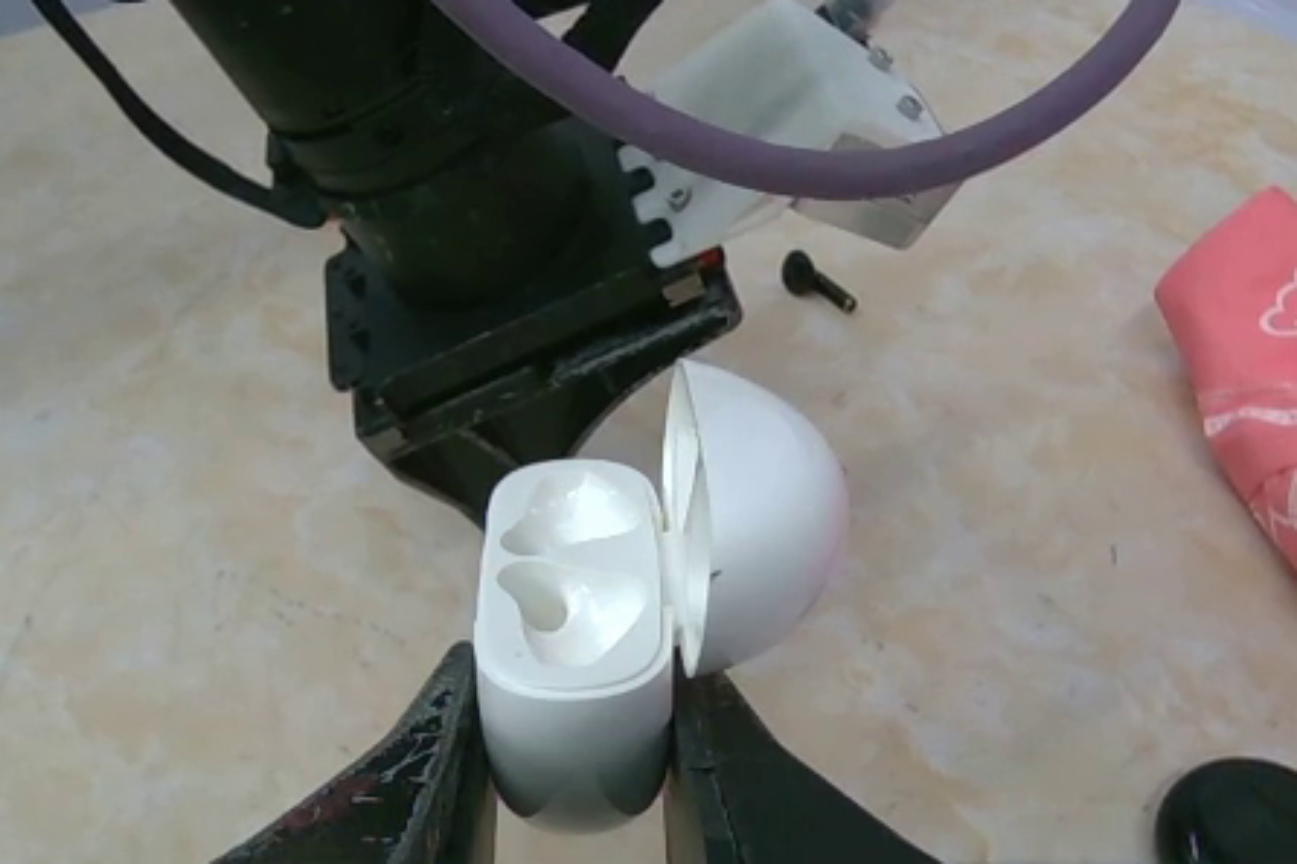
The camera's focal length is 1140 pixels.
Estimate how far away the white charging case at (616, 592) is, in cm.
11.8
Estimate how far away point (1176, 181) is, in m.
0.492
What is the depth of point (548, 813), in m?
0.116
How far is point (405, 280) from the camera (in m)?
0.259
